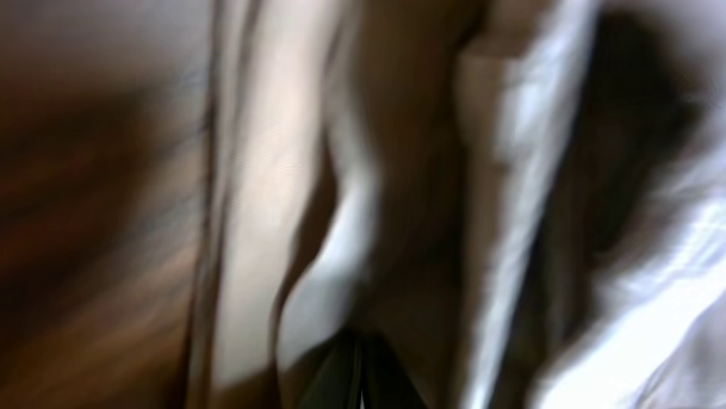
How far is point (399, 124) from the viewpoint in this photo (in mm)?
91

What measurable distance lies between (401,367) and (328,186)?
1.58 inches

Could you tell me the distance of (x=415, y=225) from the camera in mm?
96

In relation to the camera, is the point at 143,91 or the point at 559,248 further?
the point at 559,248

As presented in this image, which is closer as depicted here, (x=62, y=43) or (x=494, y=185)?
(x=62, y=43)

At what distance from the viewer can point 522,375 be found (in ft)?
0.38

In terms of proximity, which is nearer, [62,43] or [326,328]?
[62,43]

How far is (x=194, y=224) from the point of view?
0.246 feet

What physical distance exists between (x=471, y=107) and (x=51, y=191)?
8.6 cm

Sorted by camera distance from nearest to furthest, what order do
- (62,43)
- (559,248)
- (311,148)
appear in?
(62,43) → (311,148) → (559,248)

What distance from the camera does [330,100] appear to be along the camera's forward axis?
8.4 centimetres

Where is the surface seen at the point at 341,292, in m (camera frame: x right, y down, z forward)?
(-0.005, 0.021, 0.090)

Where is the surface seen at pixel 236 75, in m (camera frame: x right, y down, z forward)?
(-0.024, -0.024, 0.073)

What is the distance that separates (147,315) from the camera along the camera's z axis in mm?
74

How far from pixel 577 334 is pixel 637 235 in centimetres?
3.3

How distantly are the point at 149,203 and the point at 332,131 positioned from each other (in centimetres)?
3.9

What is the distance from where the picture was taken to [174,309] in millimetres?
76

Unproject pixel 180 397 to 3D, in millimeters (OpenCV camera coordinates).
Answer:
(-38, 40, 80)

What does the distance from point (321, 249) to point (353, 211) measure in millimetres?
11

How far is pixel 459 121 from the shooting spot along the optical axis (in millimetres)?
96

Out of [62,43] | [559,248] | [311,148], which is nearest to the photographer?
[62,43]

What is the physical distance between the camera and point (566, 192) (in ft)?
0.36

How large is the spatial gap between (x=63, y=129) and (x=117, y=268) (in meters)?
0.03
